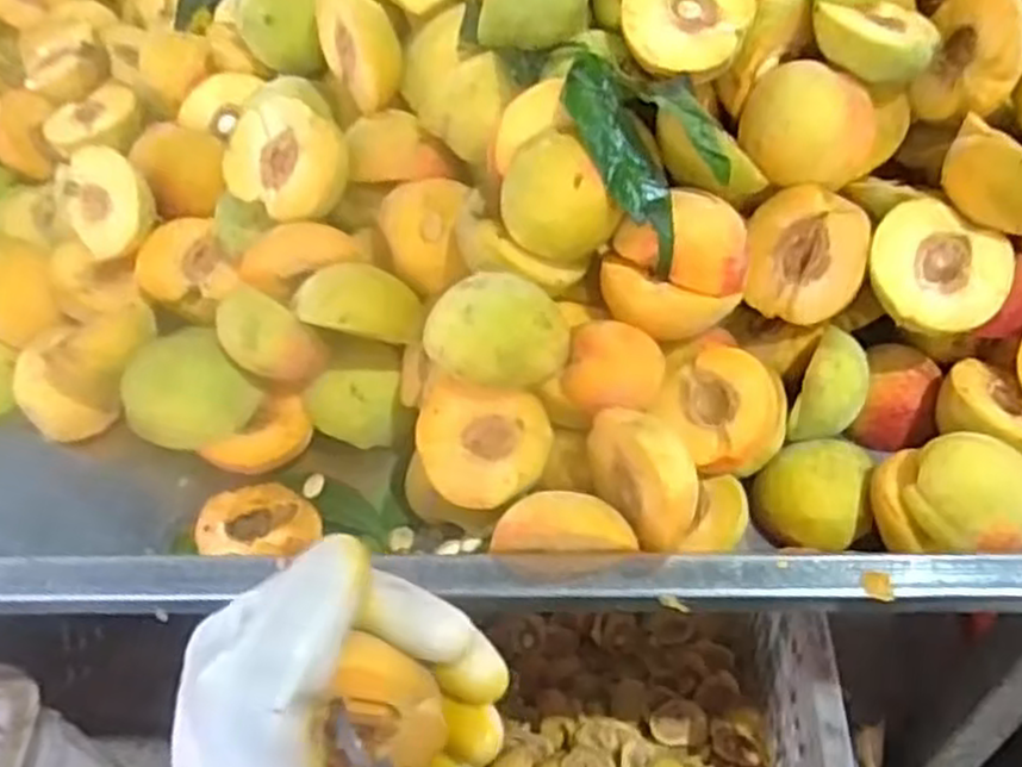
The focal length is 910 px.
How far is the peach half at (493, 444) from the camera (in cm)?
42.3
